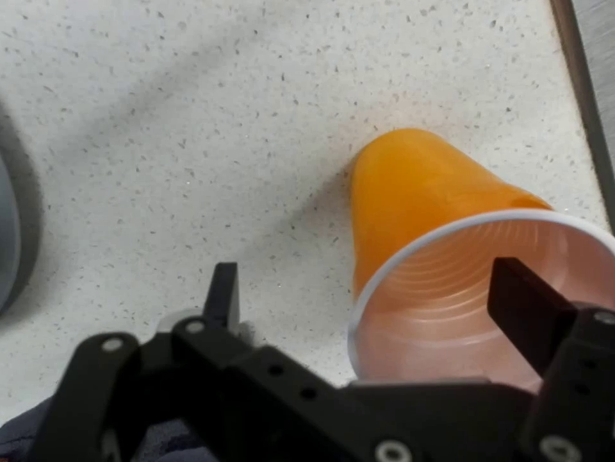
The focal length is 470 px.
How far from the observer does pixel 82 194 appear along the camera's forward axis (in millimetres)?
250

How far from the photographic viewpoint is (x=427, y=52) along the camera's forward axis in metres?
0.224

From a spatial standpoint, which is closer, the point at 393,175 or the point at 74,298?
the point at 393,175

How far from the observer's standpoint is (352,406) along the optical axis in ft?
0.262

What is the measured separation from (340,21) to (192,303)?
187 millimetres

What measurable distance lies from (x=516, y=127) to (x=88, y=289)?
0.862 ft

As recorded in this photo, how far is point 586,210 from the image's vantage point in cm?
27.9

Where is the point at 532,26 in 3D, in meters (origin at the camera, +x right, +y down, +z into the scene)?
(0.103, -0.094, 0.222)

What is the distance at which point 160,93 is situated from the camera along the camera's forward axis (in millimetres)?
224

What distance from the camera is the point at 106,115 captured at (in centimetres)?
22.8

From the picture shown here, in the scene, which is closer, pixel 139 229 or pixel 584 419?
pixel 584 419

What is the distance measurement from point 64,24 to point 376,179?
6.18 inches

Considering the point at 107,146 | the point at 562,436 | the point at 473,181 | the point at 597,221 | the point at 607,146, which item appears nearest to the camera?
the point at 562,436

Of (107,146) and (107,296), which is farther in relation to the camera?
(107,296)

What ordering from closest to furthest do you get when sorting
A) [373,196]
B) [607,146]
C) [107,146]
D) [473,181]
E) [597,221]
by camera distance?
[473,181] < [373,196] < [107,146] < [607,146] < [597,221]

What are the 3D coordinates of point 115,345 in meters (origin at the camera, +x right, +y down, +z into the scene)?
(-0.043, 0.026, 0.103)

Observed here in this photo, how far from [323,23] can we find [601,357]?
0.576 ft

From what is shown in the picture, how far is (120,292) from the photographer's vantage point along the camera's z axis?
28.8cm

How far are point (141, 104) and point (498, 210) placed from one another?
6.77 inches

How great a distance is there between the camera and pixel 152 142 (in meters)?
0.237

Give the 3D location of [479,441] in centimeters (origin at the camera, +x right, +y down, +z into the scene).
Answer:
(2.9, 3.5, 8.1)

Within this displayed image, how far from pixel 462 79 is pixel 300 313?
0.553 ft

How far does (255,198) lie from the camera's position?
259 millimetres
